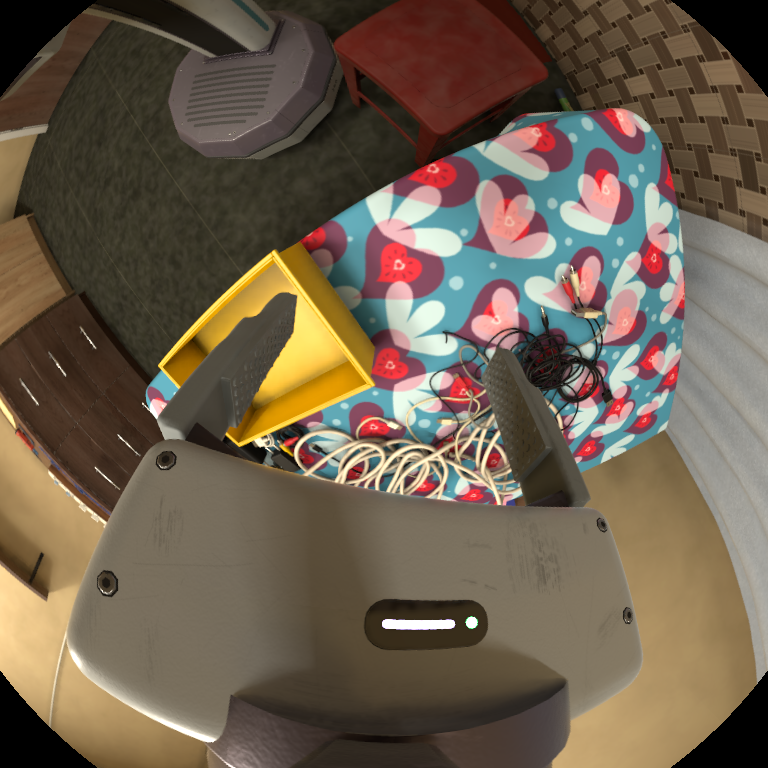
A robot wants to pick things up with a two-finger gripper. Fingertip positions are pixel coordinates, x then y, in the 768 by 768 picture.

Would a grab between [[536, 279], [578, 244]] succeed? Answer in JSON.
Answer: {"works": false, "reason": "misses"}

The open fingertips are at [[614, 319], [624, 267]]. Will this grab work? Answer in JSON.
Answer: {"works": false, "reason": "misses"}

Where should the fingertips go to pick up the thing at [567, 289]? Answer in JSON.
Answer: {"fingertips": [[566, 260], [589, 321]]}

